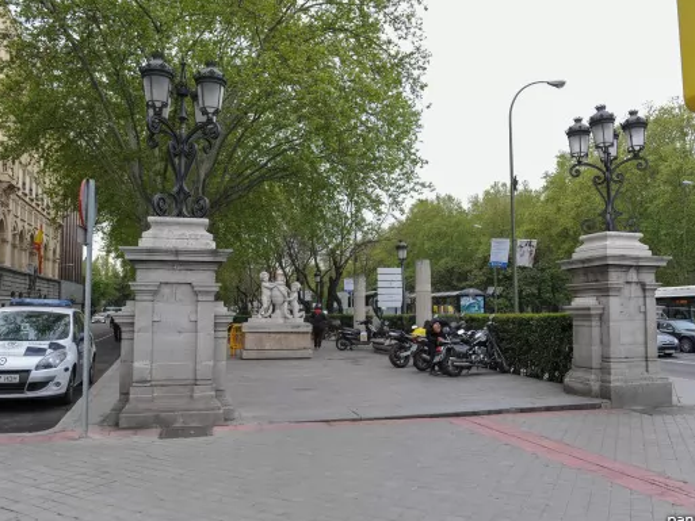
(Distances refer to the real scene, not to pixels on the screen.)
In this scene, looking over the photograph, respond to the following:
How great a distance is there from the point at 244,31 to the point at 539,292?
28135 mm

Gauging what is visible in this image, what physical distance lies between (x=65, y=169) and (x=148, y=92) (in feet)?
52.6

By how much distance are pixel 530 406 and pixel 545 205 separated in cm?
4076

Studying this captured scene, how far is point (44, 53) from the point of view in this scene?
17.3 metres

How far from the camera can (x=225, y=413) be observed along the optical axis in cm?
805

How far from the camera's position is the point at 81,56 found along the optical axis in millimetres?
16567

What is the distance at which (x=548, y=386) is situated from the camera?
11179mm

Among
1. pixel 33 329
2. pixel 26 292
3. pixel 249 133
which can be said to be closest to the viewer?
pixel 33 329

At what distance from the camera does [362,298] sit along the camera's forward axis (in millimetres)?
28129

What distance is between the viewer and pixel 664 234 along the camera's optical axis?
39550mm

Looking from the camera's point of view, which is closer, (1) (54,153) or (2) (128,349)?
(2) (128,349)

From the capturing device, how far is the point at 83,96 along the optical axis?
18.1m

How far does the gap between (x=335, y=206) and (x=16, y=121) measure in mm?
11690

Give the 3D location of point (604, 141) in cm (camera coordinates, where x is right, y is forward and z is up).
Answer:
(468, 1065, 217)

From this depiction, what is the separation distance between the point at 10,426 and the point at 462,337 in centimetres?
938

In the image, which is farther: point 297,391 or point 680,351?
point 680,351

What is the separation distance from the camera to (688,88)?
3711mm

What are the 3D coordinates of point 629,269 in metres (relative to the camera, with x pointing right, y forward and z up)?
(4.74, 9.84, -0.16)

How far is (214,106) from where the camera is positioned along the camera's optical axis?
8.29 m

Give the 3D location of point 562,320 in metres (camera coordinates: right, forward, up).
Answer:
(4.09, 11.13, -1.13)

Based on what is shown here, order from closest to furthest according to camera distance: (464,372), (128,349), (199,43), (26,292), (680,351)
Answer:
(128,349) → (464,372) → (199,43) → (680,351) → (26,292)

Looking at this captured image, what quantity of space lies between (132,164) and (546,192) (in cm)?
3974

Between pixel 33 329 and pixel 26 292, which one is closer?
pixel 33 329
